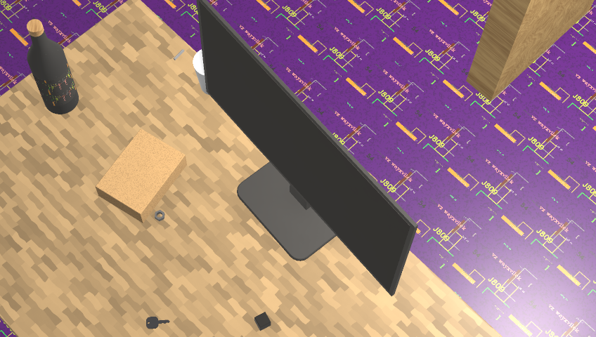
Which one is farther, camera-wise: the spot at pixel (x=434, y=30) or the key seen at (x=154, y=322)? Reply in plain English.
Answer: In terms of distance to the camera, between the spot at pixel (x=434, y=30) and the key seen at (x=154, y=322) the larger belongs to the spot at pixel (x=434, y=30).
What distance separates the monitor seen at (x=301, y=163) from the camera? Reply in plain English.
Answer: Looking through the camera, the monitor seen at (x=301, y=163) is about 2.05 meters away.
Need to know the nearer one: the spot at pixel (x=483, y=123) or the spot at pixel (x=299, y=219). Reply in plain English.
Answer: In the comparison between the spot at pixel (x=483, y=123) and the spot at pixel (x=299, y=219), the closer to the camera is the spot at pixel (x=299, y=219).
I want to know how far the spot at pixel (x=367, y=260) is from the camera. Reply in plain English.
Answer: In this image, the depth of the spot at pixel (x=367, y=260) is roughly 2.08 meters.
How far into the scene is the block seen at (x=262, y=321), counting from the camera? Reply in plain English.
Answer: Relative to the camera, the block seen at (x=262, y=321) sits at a depth of 2.13 meters.
